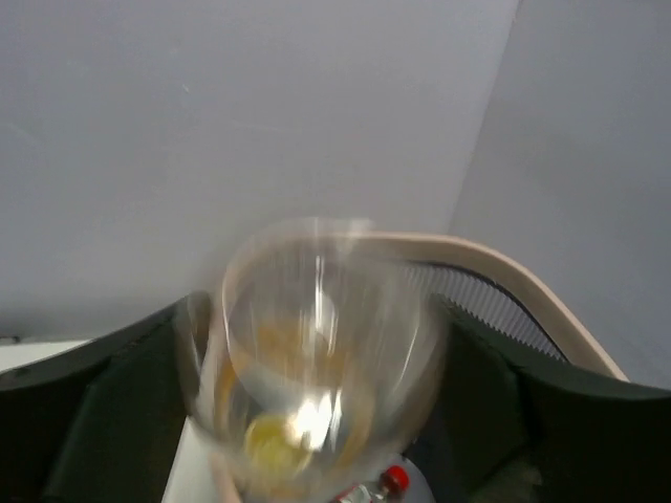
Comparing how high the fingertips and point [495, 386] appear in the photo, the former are higher.
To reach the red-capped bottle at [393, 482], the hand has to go right.
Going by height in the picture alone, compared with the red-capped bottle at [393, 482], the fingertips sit higher.
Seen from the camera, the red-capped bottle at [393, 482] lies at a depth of 17.9 in.
